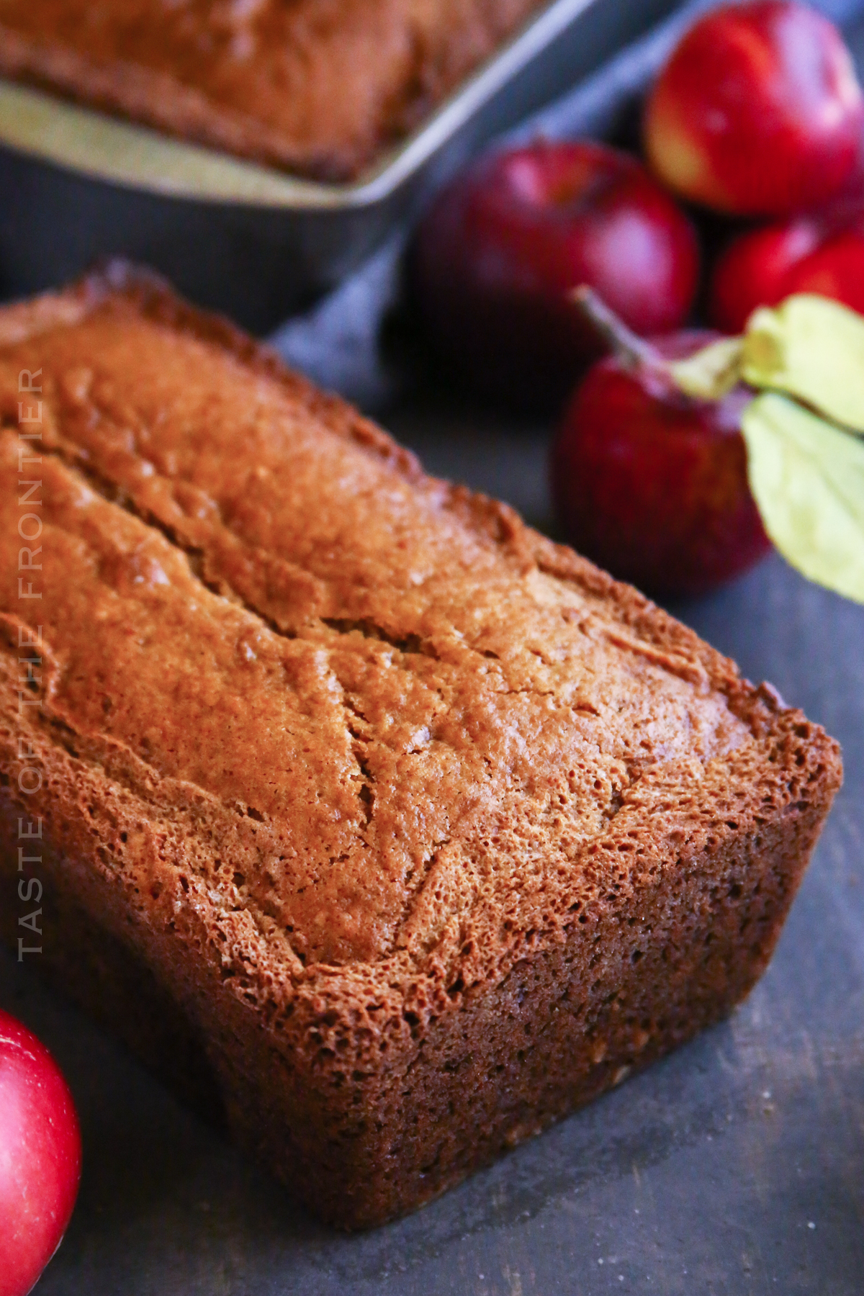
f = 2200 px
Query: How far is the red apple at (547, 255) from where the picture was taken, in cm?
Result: 53.9
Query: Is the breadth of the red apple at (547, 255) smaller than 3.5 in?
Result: yes
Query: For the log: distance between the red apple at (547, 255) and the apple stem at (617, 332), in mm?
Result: 60
